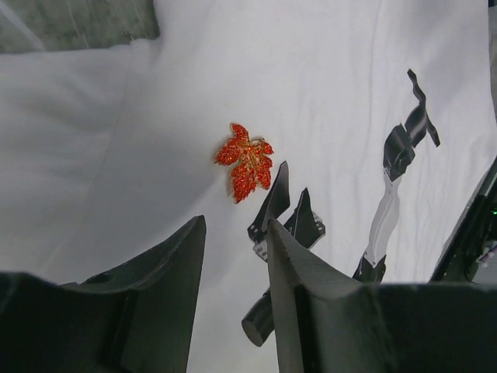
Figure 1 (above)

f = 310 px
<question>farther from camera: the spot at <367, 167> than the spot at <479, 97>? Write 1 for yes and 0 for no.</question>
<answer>0</answer>
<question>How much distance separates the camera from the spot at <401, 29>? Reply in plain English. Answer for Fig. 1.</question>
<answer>About 276 mm.</answer>
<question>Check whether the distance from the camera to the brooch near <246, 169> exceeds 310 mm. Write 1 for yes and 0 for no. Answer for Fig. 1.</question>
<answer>0</answer>
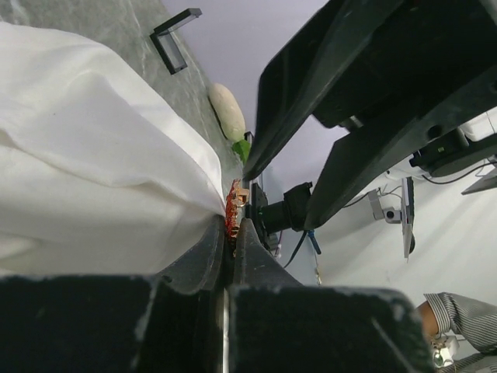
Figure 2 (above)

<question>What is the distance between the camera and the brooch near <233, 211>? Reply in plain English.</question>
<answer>Roughly 129 mm.</answer>
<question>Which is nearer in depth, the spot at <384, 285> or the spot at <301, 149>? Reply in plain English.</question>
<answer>The spot at <301, 149> is the nearer one.</answer>
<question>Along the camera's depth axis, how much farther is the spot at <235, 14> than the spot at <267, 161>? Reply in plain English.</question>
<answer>Depth difference is 507 mm.</answer>
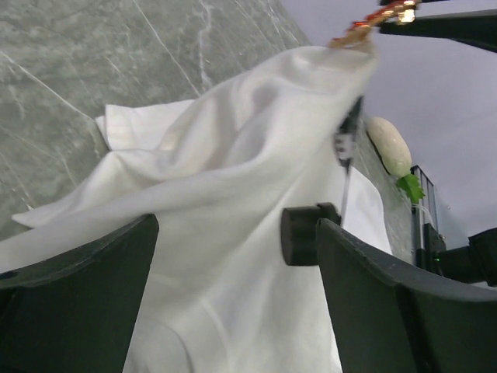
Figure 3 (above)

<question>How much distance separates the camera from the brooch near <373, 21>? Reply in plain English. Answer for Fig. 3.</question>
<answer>I'd estimate 142 mm.</answer>
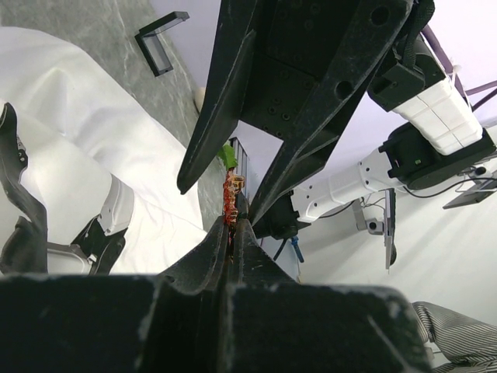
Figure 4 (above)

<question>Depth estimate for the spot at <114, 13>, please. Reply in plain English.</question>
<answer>I'd say 452 mm.</answer>
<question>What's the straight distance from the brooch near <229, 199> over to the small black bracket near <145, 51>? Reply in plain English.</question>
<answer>Just about 460 mm.</answer>
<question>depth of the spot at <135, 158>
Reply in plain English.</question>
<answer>Somewhere near 389 mm.</answer>
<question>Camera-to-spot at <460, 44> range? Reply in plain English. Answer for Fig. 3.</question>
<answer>Its depth is about 576 mm.</answer>
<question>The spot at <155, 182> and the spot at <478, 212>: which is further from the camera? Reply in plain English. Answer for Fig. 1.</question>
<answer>Looks like the spot at <478, 212>.</answer>
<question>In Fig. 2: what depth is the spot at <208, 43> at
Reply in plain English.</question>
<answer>691 mm or so.</answer>
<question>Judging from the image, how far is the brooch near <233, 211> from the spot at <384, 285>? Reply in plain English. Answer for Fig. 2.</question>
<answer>Just about 1714 mm.</answer>
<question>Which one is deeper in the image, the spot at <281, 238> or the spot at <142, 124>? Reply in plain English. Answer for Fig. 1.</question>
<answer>The spot at <142, 124> lies farther out.</answer>
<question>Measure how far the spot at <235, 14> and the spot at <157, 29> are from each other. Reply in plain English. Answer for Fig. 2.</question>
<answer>I get 232 mm.</answer>
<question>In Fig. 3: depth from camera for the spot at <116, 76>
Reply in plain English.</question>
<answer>Roughly 267 mm from the viewpoint.</answer>
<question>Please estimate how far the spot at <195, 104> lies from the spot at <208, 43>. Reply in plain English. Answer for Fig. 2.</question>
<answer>Approximately 206 mm.</answer>
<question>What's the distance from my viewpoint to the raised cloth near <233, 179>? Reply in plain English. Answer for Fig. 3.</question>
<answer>The depth is 141 mm.</answer>
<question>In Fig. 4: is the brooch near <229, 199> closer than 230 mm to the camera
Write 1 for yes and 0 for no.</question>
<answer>1</answer>
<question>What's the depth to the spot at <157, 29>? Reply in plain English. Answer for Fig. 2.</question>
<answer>It's roughly 488 mm from the lens.</answer>
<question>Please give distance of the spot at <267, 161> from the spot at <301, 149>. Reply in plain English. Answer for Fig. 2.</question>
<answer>The distance is about 791 mm.</answer>
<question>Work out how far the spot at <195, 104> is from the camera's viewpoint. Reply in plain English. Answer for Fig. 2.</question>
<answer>Roughly 577 mm.</answer>
